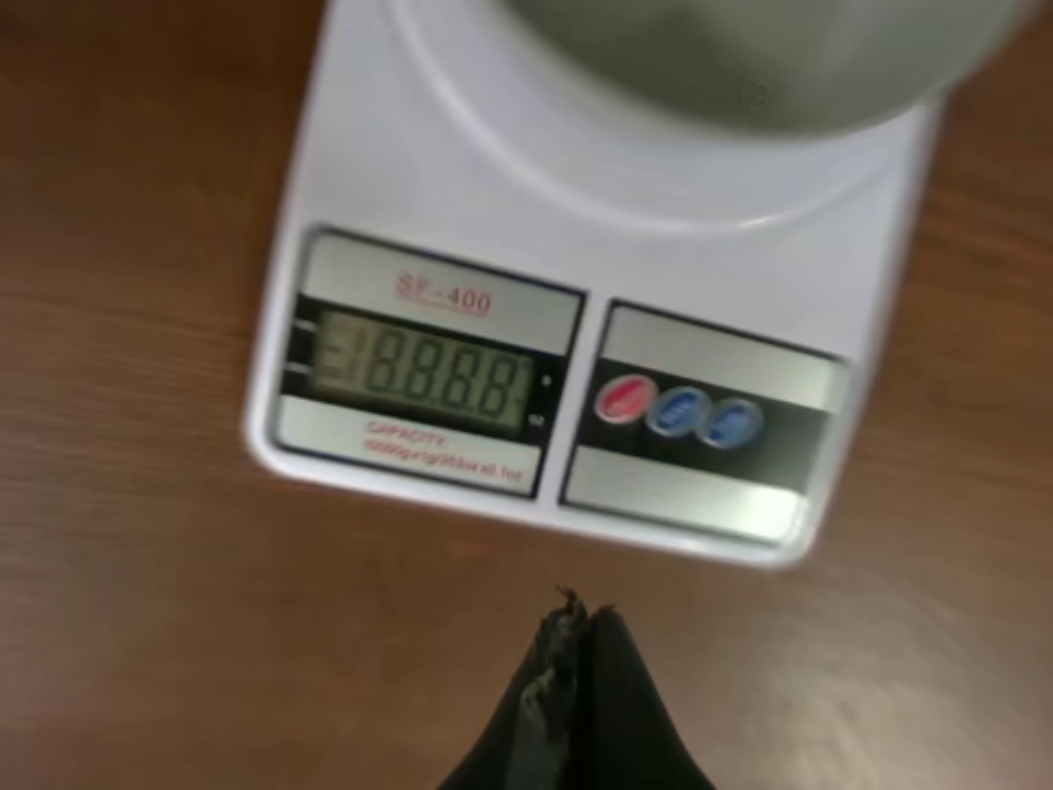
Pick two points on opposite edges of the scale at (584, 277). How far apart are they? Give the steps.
Physical size ≈ 15.5 cm
Edges: (281, 214), (877, 349)
Apparent size = √((877 − 281)² + (349 − 214)²) = 611 px
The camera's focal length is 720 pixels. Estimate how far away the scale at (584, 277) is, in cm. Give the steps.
Distance from the camera = focal length × physical size ÷ apparent size = 720 × 15.5 ÷ 611 = 18.3 cm
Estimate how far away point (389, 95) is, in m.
0.16
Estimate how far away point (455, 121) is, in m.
0.16
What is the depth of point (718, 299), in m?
0.18
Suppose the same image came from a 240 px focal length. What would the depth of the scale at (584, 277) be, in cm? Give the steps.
Distance from the camera = focal length × physical size ÷ apparent size = 240 × 15.5 ÷ 611 = 6.1 cm
